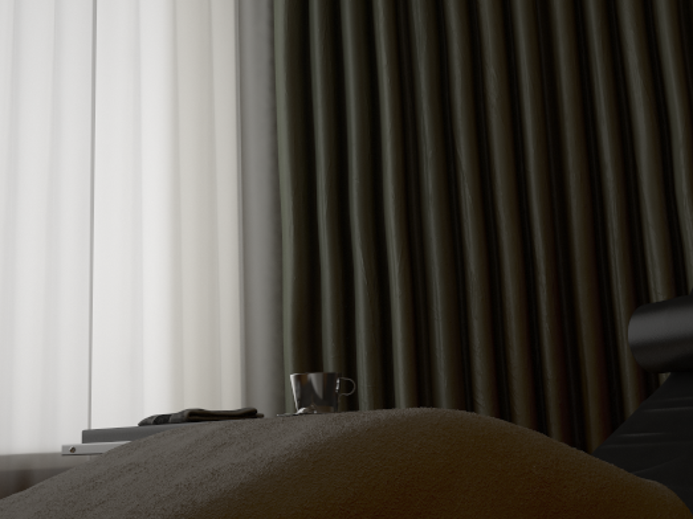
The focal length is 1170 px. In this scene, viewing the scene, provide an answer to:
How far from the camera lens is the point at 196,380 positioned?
312 centimetres

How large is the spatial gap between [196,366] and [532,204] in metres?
0.98

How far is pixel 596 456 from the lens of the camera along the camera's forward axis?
2.06 m

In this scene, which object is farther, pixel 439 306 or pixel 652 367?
pixel 439 306

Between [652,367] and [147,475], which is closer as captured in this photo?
[147,475]

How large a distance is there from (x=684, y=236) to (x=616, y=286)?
216mm

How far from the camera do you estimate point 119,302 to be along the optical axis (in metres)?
3.03

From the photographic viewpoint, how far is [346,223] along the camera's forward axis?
322 centimetres

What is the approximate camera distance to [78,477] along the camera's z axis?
146 cm

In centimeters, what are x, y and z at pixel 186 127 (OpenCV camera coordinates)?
(-44, -36, 320)

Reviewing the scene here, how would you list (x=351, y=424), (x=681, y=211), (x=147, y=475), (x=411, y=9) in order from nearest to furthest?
1. (x=351, y=424)
2. (x=147, y=475)
3. (x=681, y=211)
4. (x=411, y=9)

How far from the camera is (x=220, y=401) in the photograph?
122 inches

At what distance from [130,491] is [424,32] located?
84.0 inches

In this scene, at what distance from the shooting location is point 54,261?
9.54 feet

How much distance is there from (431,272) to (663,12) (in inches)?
36.6

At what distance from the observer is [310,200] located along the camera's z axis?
3.25m

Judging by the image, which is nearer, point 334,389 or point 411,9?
point 334,389

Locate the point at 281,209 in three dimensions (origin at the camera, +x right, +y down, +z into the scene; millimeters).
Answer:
(-181, -140, 3277)

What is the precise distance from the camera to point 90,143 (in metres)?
3.00

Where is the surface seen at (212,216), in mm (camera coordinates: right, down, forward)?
(-360, -117, 3159)

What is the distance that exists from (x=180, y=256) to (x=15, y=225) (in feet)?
1.45

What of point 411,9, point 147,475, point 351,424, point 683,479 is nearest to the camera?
point 351,424

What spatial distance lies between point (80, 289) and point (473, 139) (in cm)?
109
